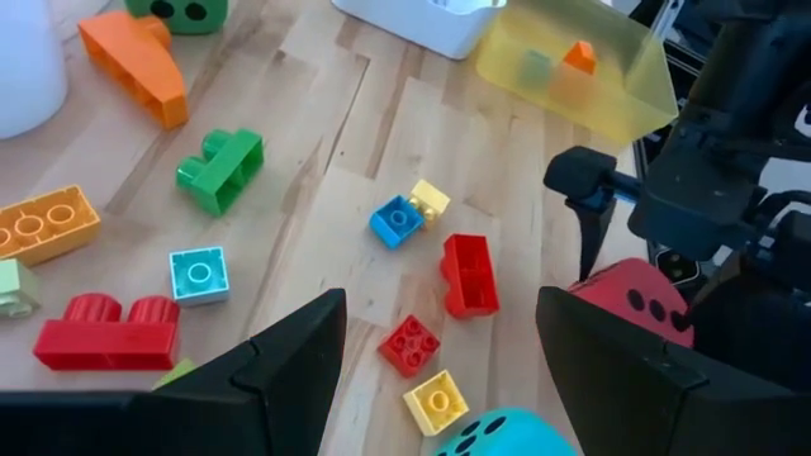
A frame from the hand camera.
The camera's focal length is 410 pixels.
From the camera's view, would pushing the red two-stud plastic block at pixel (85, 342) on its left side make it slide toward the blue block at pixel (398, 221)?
yes
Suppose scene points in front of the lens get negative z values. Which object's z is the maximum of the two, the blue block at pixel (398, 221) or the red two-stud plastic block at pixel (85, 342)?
the red two-stud plastic block
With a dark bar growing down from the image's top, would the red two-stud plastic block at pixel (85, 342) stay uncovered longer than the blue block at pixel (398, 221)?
yes
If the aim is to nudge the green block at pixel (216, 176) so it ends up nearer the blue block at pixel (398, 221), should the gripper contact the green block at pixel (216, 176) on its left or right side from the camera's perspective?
left
